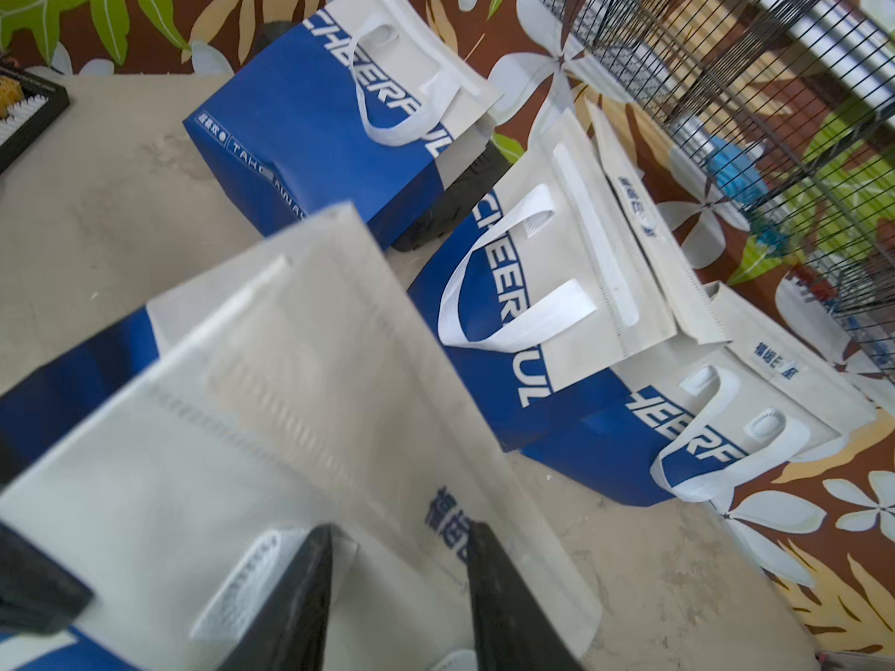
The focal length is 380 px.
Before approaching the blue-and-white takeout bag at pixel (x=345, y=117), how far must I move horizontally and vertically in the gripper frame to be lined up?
5.4 cm left, then 10.1 cm up.
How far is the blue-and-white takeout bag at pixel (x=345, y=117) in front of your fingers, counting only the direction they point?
Approximately 35.2 cm.
